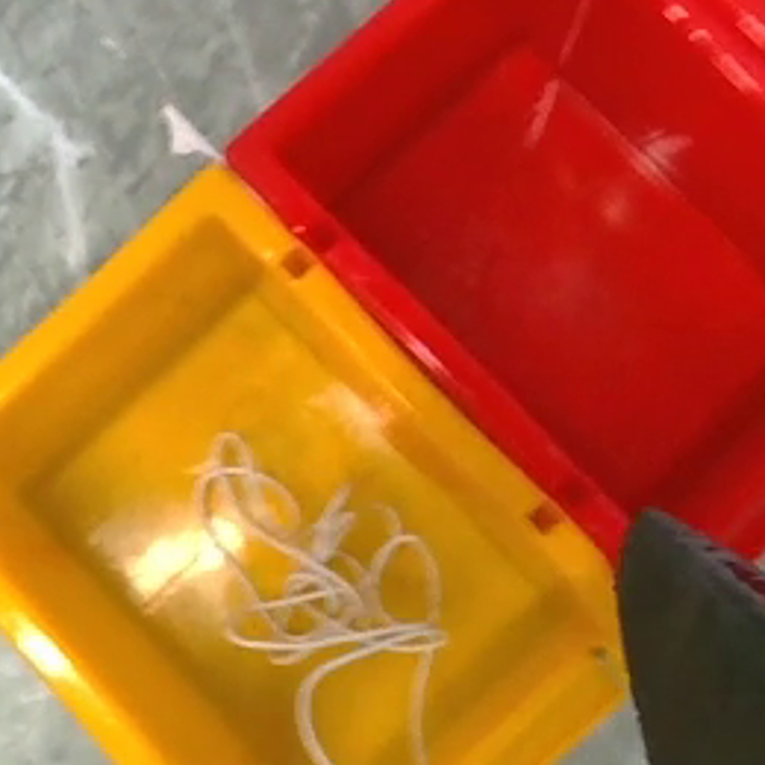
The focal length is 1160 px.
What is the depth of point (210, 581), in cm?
35.6
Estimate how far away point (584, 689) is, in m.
0.311
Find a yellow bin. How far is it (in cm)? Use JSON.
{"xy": [207, 336], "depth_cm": 36.4}
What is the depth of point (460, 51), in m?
0.341
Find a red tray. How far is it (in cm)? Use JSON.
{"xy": [763, 95], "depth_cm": 29.3}
